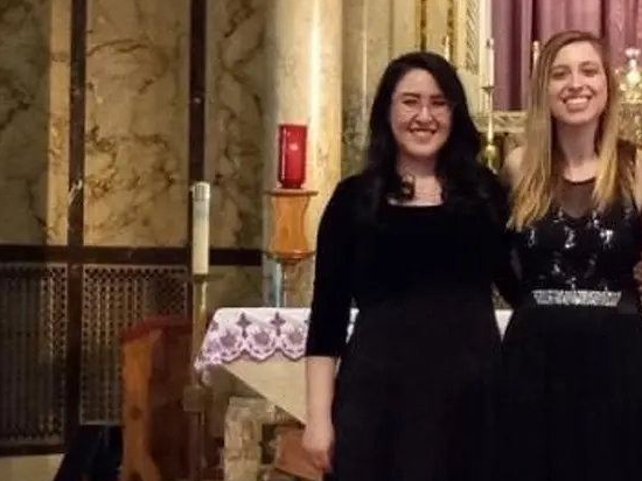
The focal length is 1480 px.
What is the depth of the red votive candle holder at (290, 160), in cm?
662.5
